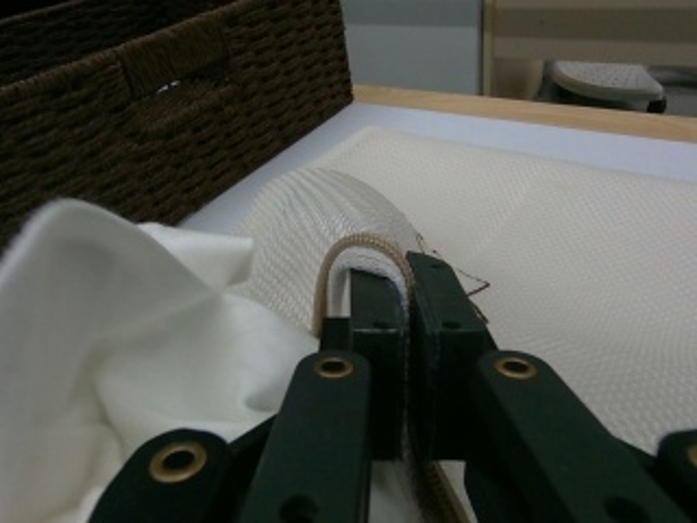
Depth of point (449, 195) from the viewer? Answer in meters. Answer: 0.307
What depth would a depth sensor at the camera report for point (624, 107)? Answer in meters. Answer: 1.459
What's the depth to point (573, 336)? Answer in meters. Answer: 0.206
